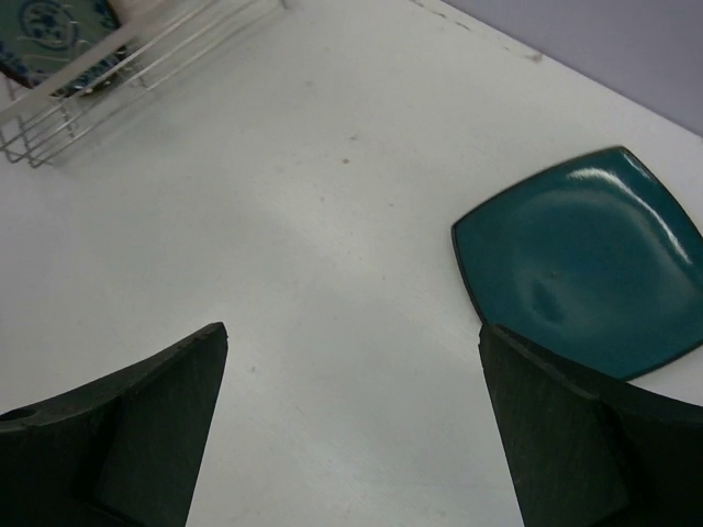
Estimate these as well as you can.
If I'm looking through this camera, how far away is the dark teal plate at [582, 258] in cm? Just the number. -> 36.2
Where is the dark teal plate at [582, 258] left-right relative to the gripper fingers, and how far in cm? Just the number. Positive means right. -> 19.4
